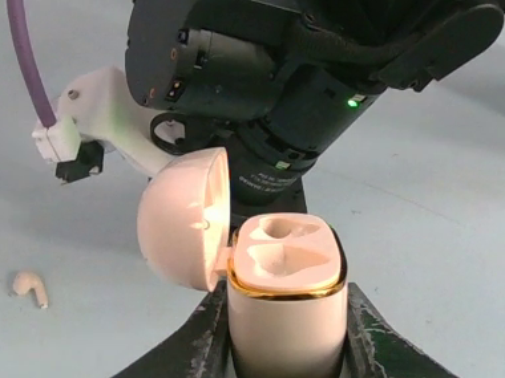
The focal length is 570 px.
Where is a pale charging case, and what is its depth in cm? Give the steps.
Location: (281, 263)
Endpoints: (175, 158), (337, 377)
Size in the image = sqrt((337 - 175)**2 + (377 - 158)**2) = 272 px
Real size ~ 5.1 cm
Distance = focal length * real size / size in the image = 570 * 5.1 / 272 = 10.7 cm
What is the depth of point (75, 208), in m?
0.452
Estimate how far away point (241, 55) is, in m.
0.237
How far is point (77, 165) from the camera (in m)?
0.296
